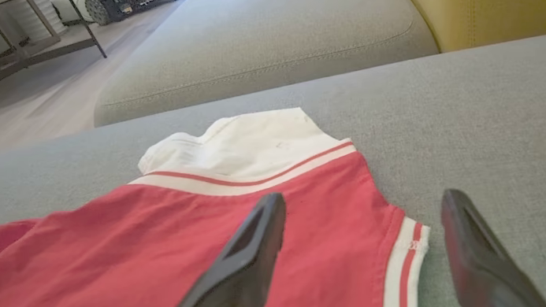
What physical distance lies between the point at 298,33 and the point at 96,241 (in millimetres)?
448

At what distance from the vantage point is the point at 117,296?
20.7cm

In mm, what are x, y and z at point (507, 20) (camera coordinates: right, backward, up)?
(296, -451, 172)

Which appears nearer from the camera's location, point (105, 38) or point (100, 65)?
point (100, 65)

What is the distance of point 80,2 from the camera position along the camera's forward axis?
3.35m

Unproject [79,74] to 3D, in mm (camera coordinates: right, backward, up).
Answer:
(-979, -2262, 405)

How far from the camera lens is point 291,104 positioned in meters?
0.35

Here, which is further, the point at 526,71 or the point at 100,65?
the point at 100,65

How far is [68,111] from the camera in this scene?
1.81 m

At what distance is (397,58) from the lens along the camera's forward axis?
21.65 inches

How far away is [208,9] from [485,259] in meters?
0.85

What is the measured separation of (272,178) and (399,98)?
0.417ft

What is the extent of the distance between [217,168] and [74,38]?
3341mm

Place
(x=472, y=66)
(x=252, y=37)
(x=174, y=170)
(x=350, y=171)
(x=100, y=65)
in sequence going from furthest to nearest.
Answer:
(x=100, y=65) → (x=252, y=37) → (x=472, y=66) → (x=174, y=170) → (x=350, y=171)

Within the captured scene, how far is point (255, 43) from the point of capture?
24.36 inches

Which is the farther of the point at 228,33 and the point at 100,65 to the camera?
the point at 100,65

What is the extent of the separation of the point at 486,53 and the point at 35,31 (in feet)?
11.33

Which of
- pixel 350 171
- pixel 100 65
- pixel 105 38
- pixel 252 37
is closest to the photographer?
pixel 350 171

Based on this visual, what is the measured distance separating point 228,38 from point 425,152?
0.49 m

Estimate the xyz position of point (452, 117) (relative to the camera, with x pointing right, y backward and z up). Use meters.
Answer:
(0.123, -0.252, 0.026)

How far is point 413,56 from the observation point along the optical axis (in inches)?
21.76

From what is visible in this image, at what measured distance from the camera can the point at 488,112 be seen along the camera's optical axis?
24.4cm

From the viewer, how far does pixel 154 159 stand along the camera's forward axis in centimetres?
30.0
